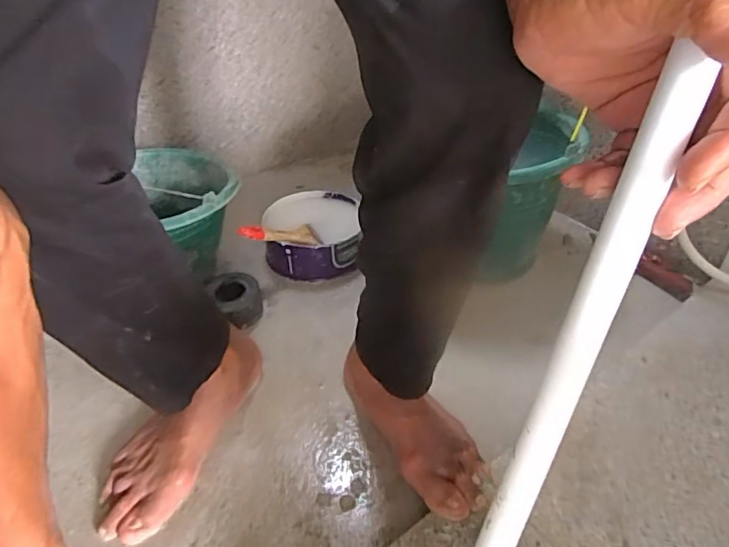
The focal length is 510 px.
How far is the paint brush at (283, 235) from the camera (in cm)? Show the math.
Opposite edges: (240, 235), (315, 235)
Physical size across the view: about 11.7 cm
Size in the image = 315 - 240 = 75 px
Distance = focal length * physical size / size in the image = 510 * 11.7 / 75 = 79.6 cm
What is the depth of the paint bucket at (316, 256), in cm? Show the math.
Opposite edges: (261, 226), (360, 226)
Physical size across the view: about 16.8 cm
Size in the image = 360 - 261 = 99 px
Distance = focal length * physical size / size in the image = 510 * 16.8 / 99 = 86.5 cm
